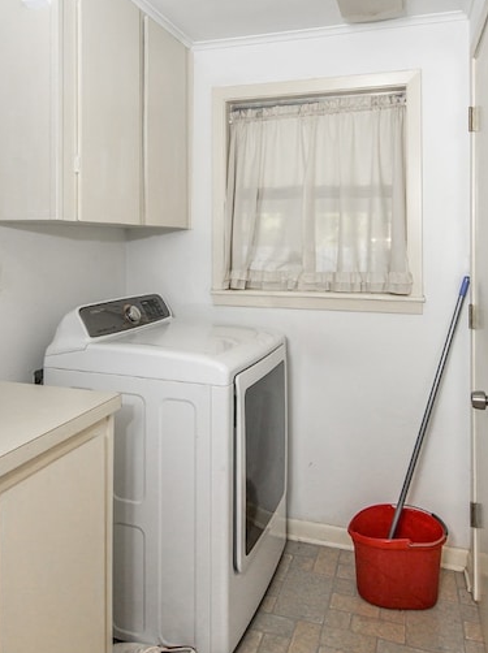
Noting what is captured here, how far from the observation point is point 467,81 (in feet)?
8.10

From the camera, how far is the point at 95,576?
1413 millimetres

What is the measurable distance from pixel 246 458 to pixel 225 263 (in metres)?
1.11

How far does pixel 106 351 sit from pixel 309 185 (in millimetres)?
1263

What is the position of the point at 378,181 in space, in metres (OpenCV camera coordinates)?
(0.58, -0.63, 2.60)

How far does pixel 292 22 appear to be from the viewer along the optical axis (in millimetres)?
2546

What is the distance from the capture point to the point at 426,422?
2463 mm

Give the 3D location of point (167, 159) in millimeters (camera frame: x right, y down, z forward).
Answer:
(-338, -725, 2543)

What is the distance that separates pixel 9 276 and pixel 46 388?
0.69 metres

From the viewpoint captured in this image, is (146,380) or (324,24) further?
(324,24)

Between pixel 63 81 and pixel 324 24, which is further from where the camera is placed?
pixel 324 24

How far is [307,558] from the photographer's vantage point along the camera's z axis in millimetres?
2617

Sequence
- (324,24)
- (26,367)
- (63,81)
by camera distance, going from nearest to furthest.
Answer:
(63,81)
(26,367)
(324,24)

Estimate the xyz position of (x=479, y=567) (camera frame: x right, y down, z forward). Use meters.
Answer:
(0.86, 0.89, 2.20)

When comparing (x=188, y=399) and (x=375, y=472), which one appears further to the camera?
(x=375, y=472)

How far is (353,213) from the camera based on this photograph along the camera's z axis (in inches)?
104

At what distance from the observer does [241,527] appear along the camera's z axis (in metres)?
1.93

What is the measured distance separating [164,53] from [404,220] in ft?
4.09

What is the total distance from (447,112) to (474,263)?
0.67 m

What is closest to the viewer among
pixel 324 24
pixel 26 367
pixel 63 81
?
pixel 63 81

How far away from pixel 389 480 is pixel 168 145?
1.78 metres

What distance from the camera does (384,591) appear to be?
87.9 inches

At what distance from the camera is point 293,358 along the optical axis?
9.02 feet
